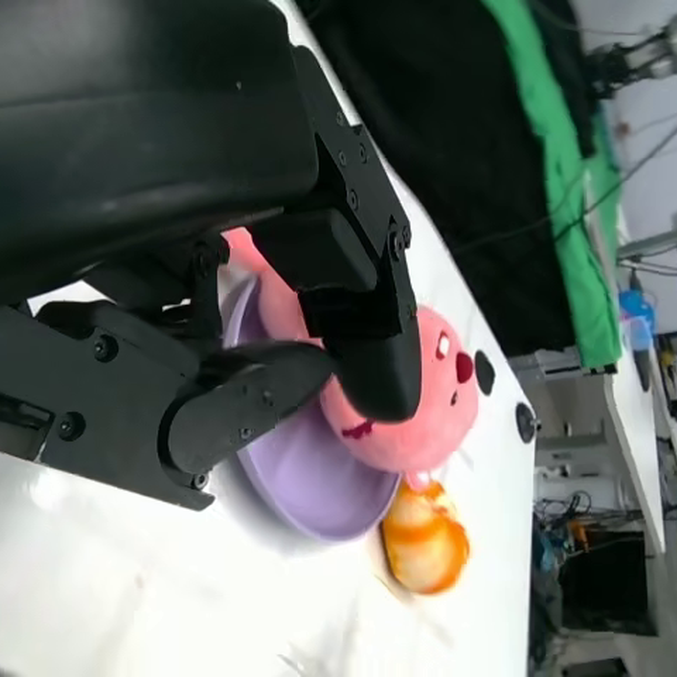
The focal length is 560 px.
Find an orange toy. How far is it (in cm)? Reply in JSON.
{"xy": [425, 542], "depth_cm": 43.0}
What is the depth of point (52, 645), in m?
0.230
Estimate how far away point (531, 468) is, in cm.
77.6
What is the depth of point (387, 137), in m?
0.888
